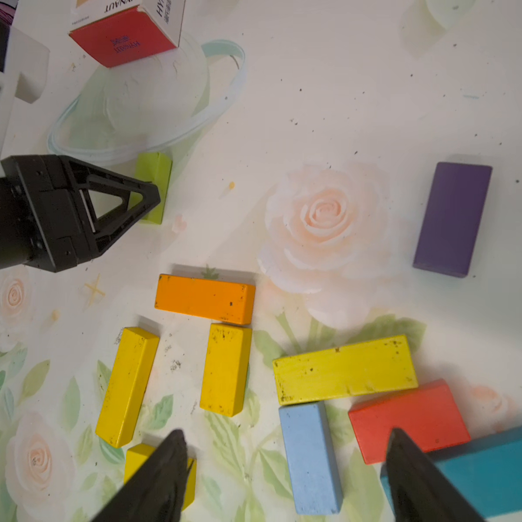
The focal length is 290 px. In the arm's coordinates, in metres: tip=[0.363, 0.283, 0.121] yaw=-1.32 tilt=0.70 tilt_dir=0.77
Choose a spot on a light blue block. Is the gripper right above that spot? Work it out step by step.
Light blue block: at (309, 456)
Where the gripper would land: (347, 376)
Gap right in the image: about -0.025 m
Gap up in the image: about -0.047 m
Image right, in the arm's axes = (cos(yaw), sin(yaw)) = (cos(-1.32), sin(-1.32)) = (0.248, -0.969)
Image up, in the arm's axes = (-sin(yaw), cos(yaw)) = (0.969, 0.248)
Move = gap right * image right + gap up * image up = -0.025 * (0.248, -0.969) + (-0.047) * (0.969, 0.248) = (-0.052, 0.013) m
Goal = tip + move = (0.363, 0.283) + (-0.052, 0.013) = (0.311, 0.296) m
Distance to move = sqrt((-0.052)^2 + 0.013^2) = 0.054 m
Lined up (within 0.02 m)? 0.054 >= 0.02, so no
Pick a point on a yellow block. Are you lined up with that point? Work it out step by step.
Yellow block: at (342, 368)
Where the gripper would land: (347, 376)
Gap right in the image: about -0.002 m
Gap up in the image: about 0.005 m
Image right, in the arm's axes = (cos(yaw), sin(yaw)) = (cos(-1.32), sin(-1.32)) = (0.248, -0.969)
Image up, in the arm's axes = (-sin(yaw), cos(yaw)) = (0.969, 0.248)
Move = gap right * image right + gap up * image up = -0.002 * (0.248, -0.969) + 0.005 * (0.969, 0.248) = (0.004, 0.003) m
Goal = tip + move = (0.363, 0.283) + (0.004, 0.003) = (0.367, 0.286) m
Distance to move = sqrt(0.004^2 + 0.003^2) = 0.005 m
Lined up (within 0.02 m)? 0.005 < 0.02, so yes
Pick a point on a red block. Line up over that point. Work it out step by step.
Red block: at (409, 419)
Where the gripper would land: (347, 376)
Gap right in the image: about 0.036 m
Gap up in the image: about -0.020 m
Image right, in the arm's axes = (cos(yaw), sin(yaw)) = (cos(-1.32), sin(-1.32)) = (0.248, -0.969)
Image up, in the arm's axes = (-sin(yaw), cos(yaw)) = (0.969, 0.248)
Move = gap right * image right + gap up * image up = 0.036 * (0.248, -0.969) + (-0.020) * (0.969, 0.248) = (-0.010, -0.040) m
Goal = tip + move = (0.363, 0.283) + (-0.010, -0.040) = (0.353, 0.243) m
Distance to move = sqrt((-0.010)^2 + (-0.040)^2) = 0.041 m
Lined up before the move (within 0.02 m)? 0.041 >= 0.02, so no
